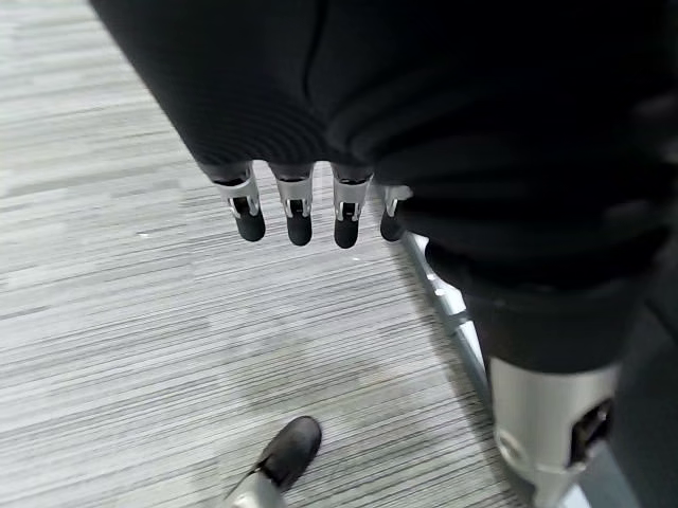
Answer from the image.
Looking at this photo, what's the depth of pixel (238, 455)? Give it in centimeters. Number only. 54.0
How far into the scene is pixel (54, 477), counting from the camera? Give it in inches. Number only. 19.8
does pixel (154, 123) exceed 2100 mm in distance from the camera No.
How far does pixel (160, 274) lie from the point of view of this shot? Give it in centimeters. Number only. 66.8
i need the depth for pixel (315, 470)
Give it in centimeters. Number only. 54.1
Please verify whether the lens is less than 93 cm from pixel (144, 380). Yes.
